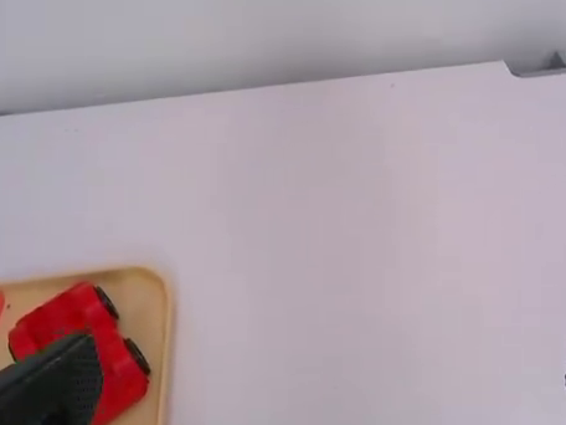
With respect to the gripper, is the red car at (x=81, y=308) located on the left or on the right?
Should be left.
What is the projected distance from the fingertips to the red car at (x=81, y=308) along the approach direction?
Still 6.9 inches.
